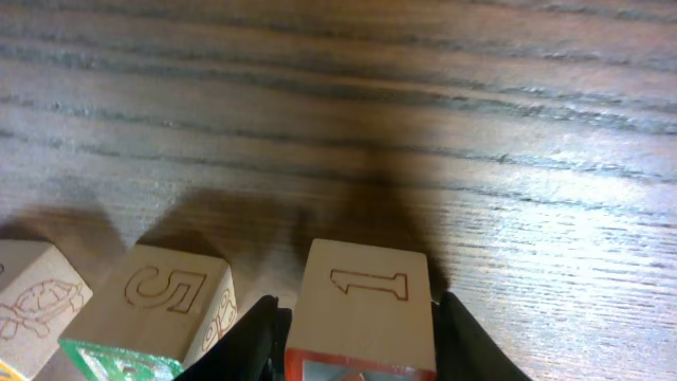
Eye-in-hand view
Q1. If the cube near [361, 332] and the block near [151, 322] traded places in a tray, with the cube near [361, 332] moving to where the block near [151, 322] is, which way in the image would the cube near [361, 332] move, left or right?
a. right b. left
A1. b

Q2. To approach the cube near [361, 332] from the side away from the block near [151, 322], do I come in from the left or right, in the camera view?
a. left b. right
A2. b

